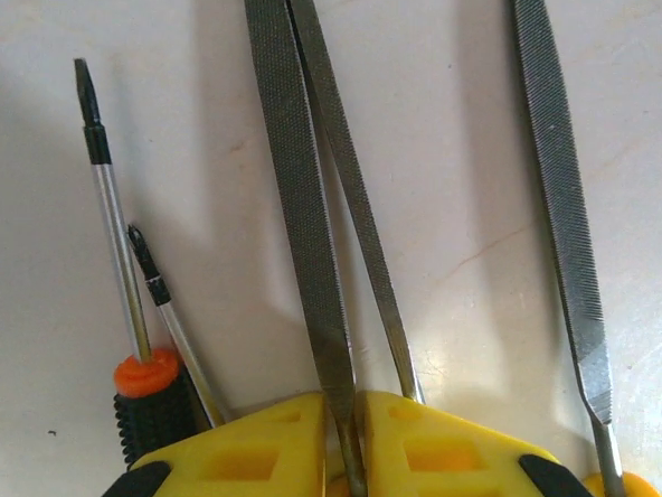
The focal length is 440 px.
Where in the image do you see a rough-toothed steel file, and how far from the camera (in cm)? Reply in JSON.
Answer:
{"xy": [302, 205], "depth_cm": 7.4}

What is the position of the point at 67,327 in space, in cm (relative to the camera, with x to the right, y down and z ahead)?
(-4.9, 1.5, 8.3)

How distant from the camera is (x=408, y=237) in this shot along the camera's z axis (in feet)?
0.257

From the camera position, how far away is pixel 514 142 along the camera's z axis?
0.073 meters

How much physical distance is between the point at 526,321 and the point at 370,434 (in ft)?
0.121

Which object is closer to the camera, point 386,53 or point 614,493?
point 386,53

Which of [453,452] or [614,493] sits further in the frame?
[614,493]

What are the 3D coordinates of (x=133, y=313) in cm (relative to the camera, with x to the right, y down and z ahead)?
(-3.5, 1.2, 7.9)

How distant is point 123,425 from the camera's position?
80mm

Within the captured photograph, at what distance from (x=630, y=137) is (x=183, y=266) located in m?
0.080

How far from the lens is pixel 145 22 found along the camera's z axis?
6.6 centimetres

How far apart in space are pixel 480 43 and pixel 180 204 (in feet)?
0.181

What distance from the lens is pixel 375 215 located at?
0.252ft

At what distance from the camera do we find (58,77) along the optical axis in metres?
0.068

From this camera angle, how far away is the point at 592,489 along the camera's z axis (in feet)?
0.317

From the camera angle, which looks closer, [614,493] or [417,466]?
[417,466]

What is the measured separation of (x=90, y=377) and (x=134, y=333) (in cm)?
1.8

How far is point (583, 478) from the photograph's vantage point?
99 millimetres
